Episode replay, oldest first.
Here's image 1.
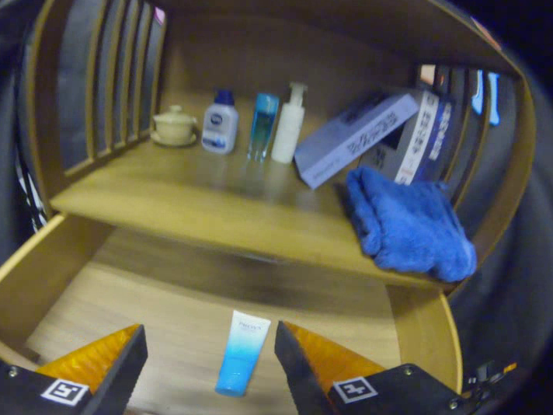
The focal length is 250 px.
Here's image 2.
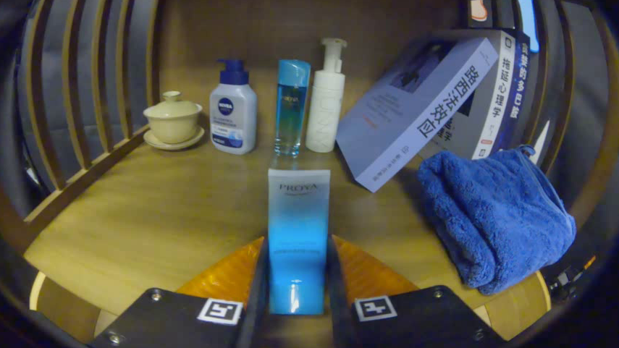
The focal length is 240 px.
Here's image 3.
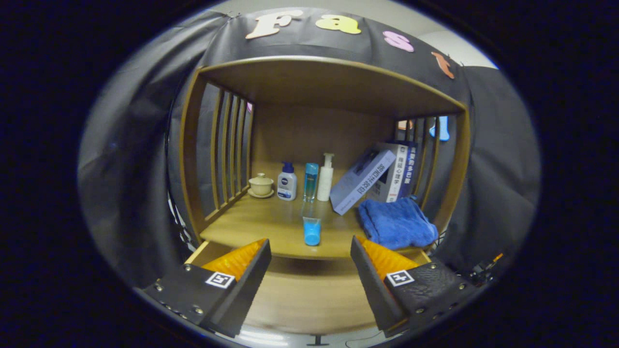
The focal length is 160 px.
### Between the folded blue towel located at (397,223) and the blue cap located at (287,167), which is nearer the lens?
folded blue towel

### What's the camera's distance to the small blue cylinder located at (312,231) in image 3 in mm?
298

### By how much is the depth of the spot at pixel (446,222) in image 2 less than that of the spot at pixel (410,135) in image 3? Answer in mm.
271

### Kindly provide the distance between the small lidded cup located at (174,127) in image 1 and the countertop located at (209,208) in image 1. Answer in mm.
232

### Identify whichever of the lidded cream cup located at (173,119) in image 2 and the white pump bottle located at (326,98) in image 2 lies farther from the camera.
white pump bottle

